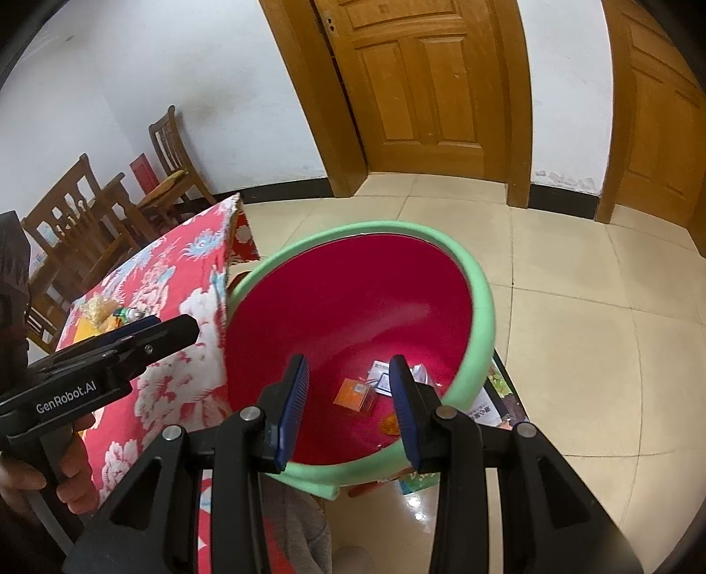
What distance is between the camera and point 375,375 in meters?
0.412

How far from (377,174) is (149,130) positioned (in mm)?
1734

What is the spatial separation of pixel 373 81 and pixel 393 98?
0.134 meters

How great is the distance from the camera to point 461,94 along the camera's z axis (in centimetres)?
90.7

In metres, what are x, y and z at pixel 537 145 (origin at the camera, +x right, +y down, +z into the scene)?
(0.728, -0.574, 0.759)

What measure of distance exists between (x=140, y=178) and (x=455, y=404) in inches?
105.30

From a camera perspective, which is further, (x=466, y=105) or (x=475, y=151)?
(x=475, y=151)

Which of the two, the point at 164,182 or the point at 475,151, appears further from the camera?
the point at 164,182

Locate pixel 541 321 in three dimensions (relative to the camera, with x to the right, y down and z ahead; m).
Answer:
(0.576, 0.088, 0.674)

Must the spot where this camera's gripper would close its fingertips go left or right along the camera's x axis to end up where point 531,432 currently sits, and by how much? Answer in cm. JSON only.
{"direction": "right", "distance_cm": 5.4}

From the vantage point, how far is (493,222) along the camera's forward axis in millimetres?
984

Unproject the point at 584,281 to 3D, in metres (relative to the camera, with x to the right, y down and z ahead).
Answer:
(0.820, -0.041, 0.689)

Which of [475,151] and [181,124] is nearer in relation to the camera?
[475,151]

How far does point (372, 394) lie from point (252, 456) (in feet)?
1.123

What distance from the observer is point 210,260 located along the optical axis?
0.936 feet

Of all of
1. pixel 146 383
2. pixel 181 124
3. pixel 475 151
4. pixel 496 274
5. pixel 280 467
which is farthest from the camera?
pixel 181 124

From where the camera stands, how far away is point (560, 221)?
880 millimetres

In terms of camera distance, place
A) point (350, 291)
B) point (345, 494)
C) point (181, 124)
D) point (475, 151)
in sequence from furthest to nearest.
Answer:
point (181, 124), point (475, 151), point (345, 494), point (350, 291)

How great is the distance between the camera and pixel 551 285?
28.84 inches

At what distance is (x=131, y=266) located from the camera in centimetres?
39.4

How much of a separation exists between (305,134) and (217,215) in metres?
1.047

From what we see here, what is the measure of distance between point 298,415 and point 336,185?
1.414 m

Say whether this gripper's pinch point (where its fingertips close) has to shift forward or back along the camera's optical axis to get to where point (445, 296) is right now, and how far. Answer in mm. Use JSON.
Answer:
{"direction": "forward", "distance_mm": 129}

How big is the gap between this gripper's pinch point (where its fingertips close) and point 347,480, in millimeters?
75

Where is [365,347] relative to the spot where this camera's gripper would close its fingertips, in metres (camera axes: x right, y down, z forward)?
(0.020, 0.049, 0.288)

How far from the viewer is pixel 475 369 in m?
0.136

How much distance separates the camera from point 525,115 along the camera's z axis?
2.243 feet
